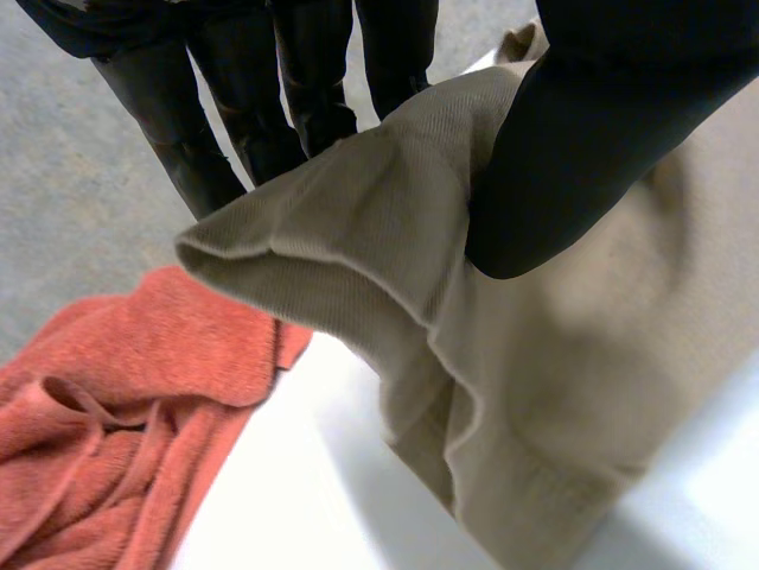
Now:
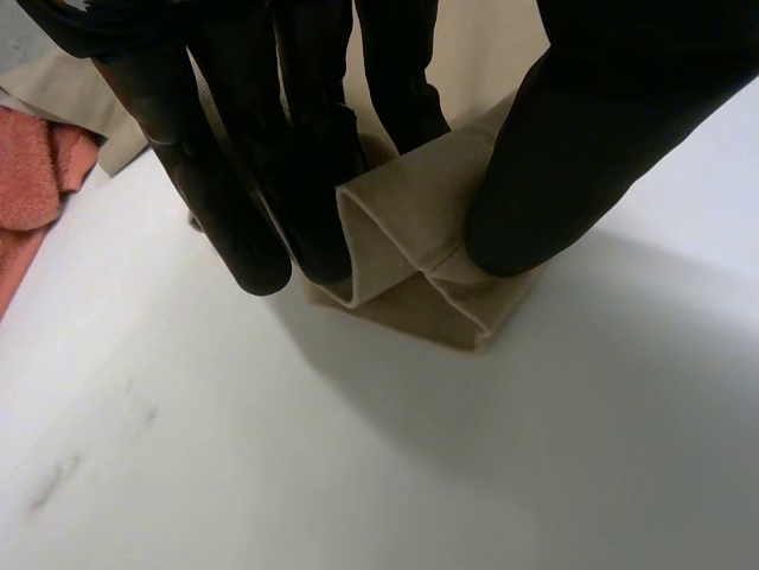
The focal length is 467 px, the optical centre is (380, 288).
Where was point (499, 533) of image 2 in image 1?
out of view
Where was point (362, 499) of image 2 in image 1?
out of view
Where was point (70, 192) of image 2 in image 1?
[282, 370]
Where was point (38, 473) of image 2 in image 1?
out of view
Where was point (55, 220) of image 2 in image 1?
[264, 398]
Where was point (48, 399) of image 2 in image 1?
out of view
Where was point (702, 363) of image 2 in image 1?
out of view
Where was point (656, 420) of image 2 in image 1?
out of view
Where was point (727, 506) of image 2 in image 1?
out of view
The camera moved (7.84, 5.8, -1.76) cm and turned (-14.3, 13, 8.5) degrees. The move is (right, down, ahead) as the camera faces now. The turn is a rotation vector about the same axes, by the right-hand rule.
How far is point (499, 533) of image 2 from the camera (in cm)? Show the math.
Same point in image 1: out of view, so can't triangulate
Estimated depth ≈ 10.8 cm
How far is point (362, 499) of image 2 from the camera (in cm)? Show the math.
Same point in image 1: out of view, so can't triangulate
Estimated depth ≈ 12.3 cm
